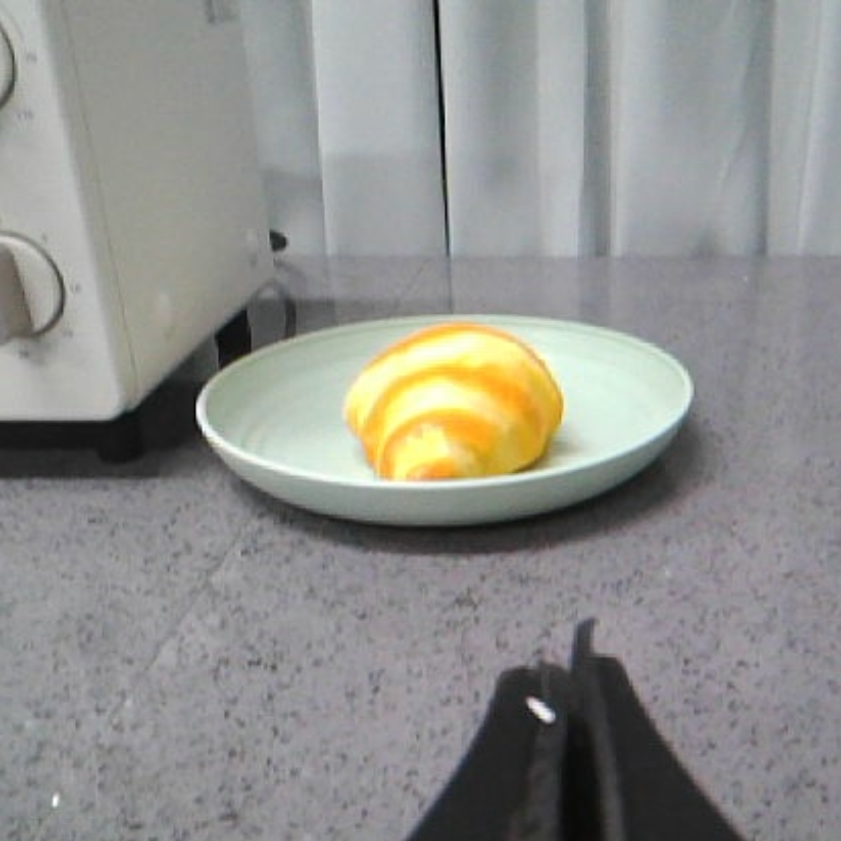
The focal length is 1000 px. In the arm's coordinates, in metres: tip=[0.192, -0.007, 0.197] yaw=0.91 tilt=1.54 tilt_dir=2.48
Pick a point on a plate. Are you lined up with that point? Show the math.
Plate: pixel (625, 417)
Where the gripper would land if it went straight down: below the image
Gap right in the image: about 0.027 m
Gap up in the image: about 0.310 m
Image right, in the arm's axes = (cos(yaw), sin(yaw)) = (cos(0.91), sin(0.91)) = (0.614, 0.790)
Image up, in the arm's axes = (-sin(yaw), cos(yaw)) = (-0.790, 0.614)
Move = gap right * image right + gap up * image up = 0.027 * (0.614, 0.790) + 0.310 * (-0.790, 0.614) = (-0.228, 0.212) m
Goal = tip + move = (0.192, -0.007) + (-0.228, 0.212) = (-0.036, 0.205) m
Distance to move = sqrt((-0.228)^2 + 0.212^2) = 0.311 m
Lined up (within 0.02 m)? 0.311 >= 0.02, so no
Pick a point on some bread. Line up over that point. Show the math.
Bread: pixel (456, 401)
Where the gripper would land if it went straight down: below the image
Gap right in the image: about -0.037 m
Gap up in the image: about 0.238 m
Image right, in the arm's axes = (cos(yaw), sin(yaw)) = (cos(0.91), sin(0.91)) = (0.614, 0.790)
Image up, in the arm's axes = (-sin(yaw), cos(yaw)) = (-0.790, 0.614)
Move = gap right * image right + gap up * image up = -0.037 * (0.614, 0.790) + 0.238 * (-0.790, 0.614) = (-0.211, 0.117) m
Goal = tip + move = (0.192, -0.007) + (-0.211, 0.117) = (-0.019, 0.110) m
Distance to move = sqrt((-0.211)^2 + 0.117^2) = 0.241 m
Lined up to begin with (within 0.02 m)? 0.241 >= 0.02, so no
